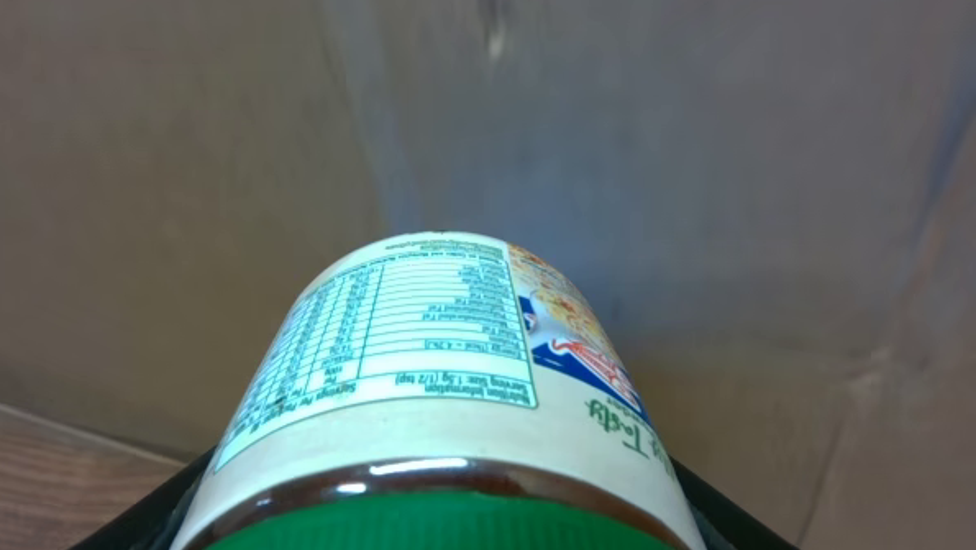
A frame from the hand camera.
Q: Based on the wrist camera image, which vertical direction must the end effector shift to point directly at the green-lidded jar? Reply in plain English.
Answer:
In the picture, up.
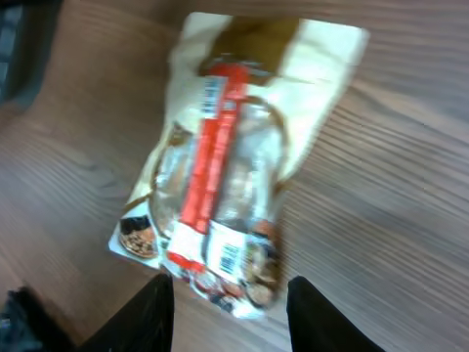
Q: Based on the wrist camera image, which vertical direction must the end effector shift to point directly at the snack bag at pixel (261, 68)? Reply in plain English.
Answer:
In the picture, up.
